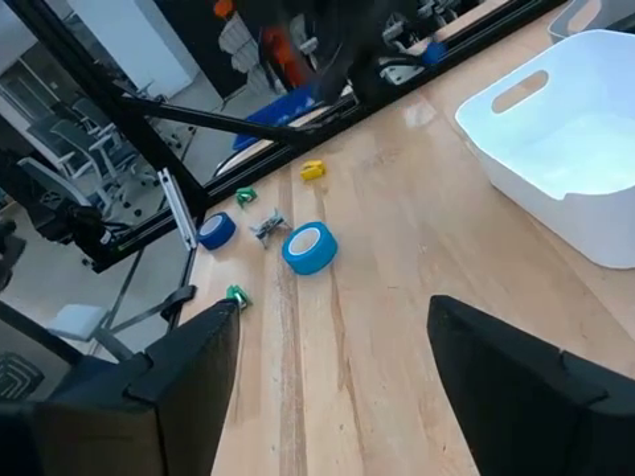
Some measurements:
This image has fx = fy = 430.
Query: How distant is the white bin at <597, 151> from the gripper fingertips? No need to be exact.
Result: Approx. 39 cm
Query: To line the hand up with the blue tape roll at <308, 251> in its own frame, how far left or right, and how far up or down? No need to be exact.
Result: Right by 1 cm, down by 12 cm
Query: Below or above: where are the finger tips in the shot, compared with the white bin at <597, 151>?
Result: Below
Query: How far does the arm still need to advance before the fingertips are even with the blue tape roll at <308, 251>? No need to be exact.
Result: Approx. 34 cm
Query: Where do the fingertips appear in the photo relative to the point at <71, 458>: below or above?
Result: Above
